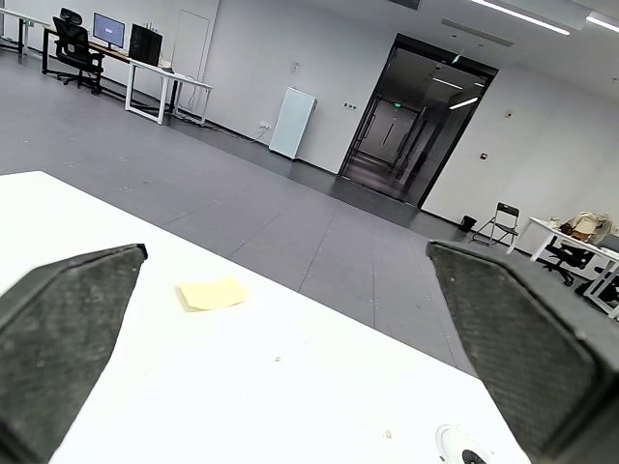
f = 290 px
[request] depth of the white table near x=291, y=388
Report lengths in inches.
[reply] Roughly 11.7 in from the viewpoint.
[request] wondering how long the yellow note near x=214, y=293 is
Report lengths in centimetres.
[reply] Best guess, 8.8 cm.
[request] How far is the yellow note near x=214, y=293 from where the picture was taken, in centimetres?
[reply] Estimated at 38.1 cm.
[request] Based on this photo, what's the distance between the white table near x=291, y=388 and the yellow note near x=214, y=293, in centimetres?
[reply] 15.6 cm or so.
